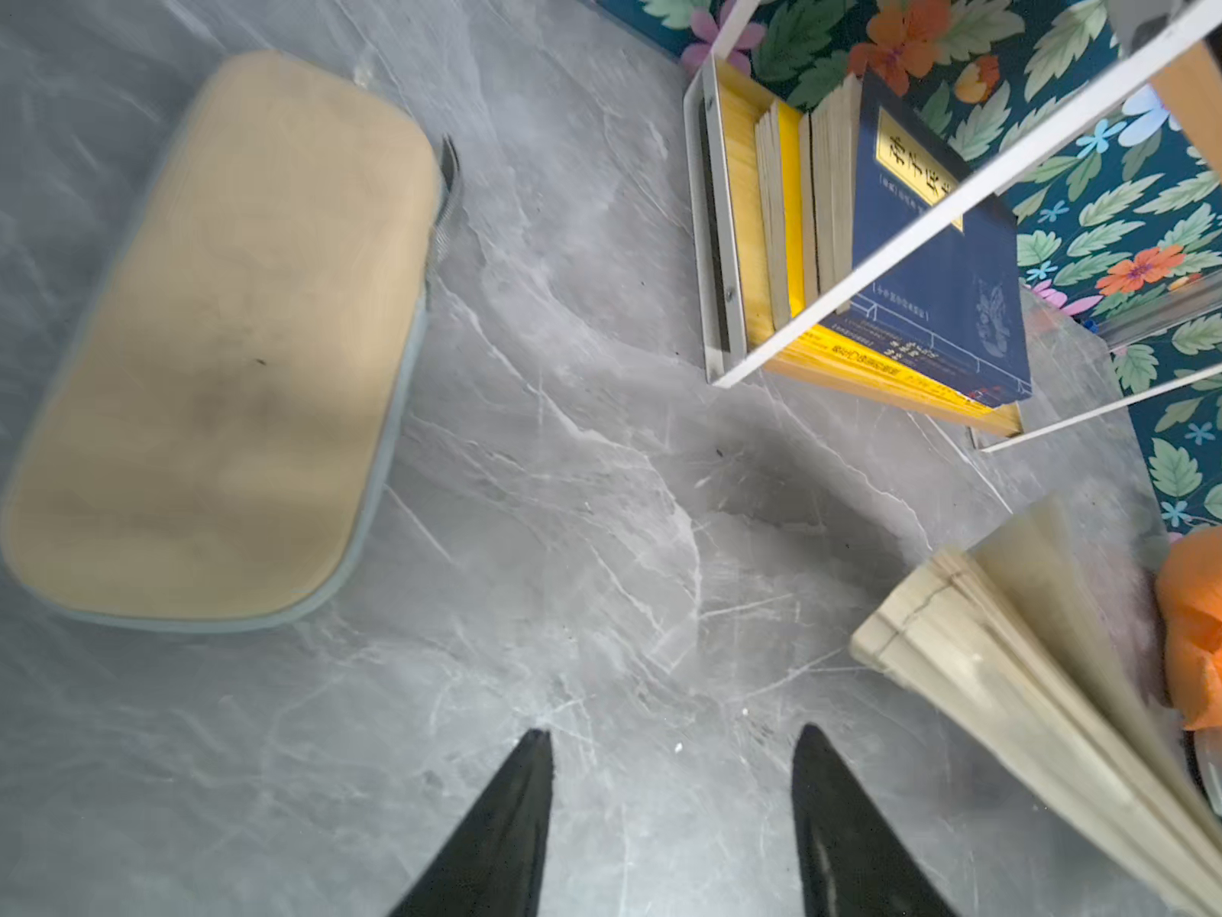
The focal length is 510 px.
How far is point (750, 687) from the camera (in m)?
0.252
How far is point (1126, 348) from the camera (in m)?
0.759
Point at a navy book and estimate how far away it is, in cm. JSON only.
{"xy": [938, 313], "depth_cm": 29.7}
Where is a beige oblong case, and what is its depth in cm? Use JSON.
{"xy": [199, 475], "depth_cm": 12.9}
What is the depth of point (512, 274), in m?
0.246
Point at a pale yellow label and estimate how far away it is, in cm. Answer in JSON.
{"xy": [902, 154], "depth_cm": 29.3}
